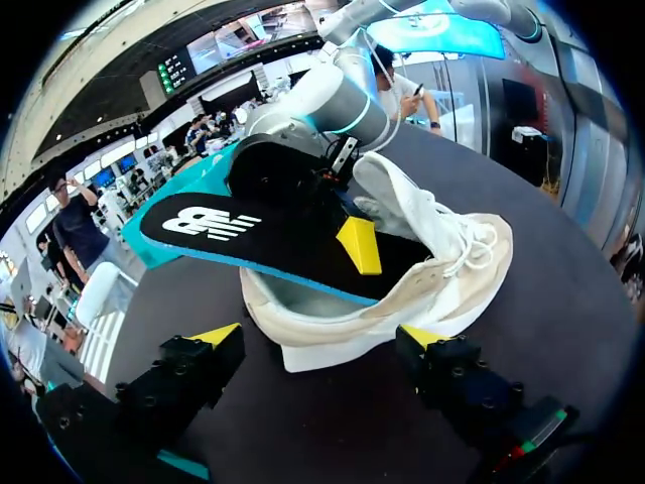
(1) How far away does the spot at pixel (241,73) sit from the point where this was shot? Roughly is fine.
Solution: 4100 mm or so.
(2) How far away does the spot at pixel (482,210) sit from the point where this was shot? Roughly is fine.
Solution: 269 mm or so.
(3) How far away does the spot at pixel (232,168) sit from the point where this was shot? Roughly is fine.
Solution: 166 mm or so.
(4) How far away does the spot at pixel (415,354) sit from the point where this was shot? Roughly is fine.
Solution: 77 mm or so.
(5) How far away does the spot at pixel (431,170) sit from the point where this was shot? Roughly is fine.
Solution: 397 mm or so.
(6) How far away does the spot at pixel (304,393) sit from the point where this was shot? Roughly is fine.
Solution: 166 mm or so.
